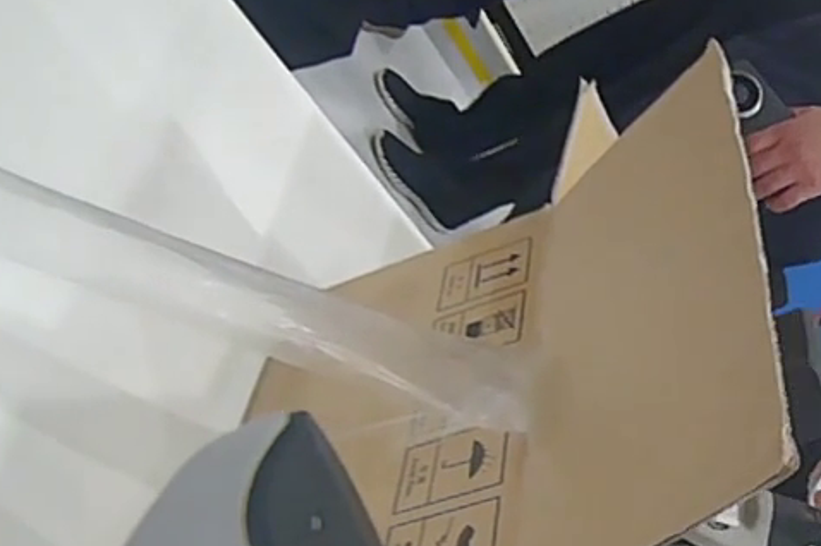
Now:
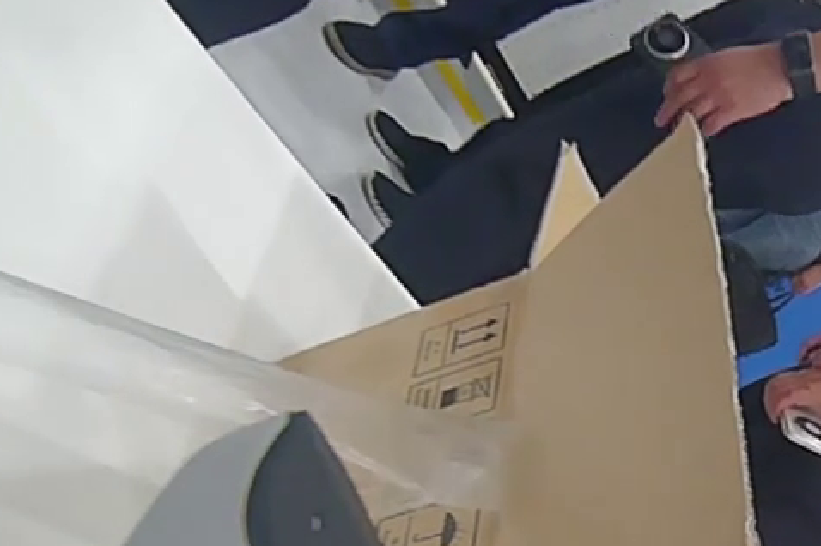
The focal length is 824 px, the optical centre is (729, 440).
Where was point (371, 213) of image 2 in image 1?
[382, 169]
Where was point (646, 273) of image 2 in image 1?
[674, 199]
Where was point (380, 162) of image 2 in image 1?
[389, 121]
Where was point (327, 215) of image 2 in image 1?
[344, 155]
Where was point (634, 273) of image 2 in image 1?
[661, 200]
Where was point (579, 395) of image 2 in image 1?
[607, 322]
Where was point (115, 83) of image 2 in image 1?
[134, 15]
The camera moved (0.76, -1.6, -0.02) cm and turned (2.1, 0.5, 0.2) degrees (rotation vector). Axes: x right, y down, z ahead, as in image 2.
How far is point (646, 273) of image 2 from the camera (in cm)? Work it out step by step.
Same point in image 1: (674, 199)
Lens distortion: small
With the camera's turn undone = (674, 199) rotated by (-2.1, -0.5, -0.2) degrees = (667, 232)
Parallax in y = 232 - 273 = -41 px
Pixels from centre = 232 - 440 = -208 px
Depth = (focal length * move down - pixels from centre * move ahead) / parallax = (824 * (-1.6) - (-208) * (-0.02)) / (-41) = (-1318.4 - 4.16) / (-41) = -1322.56 / (-41) = 32.3 cm
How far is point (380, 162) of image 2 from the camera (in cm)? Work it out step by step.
Same point in image 1: (389, 121)
Lens distortion: small
With the camera's turn undone = (389, 121) rotated by (-2.1, -0.5, -0.2) degrees = (384, 155)
Parallax in y = 155 - 162 = -7 px, too small to triangulate
Depth: about 186.8 cm
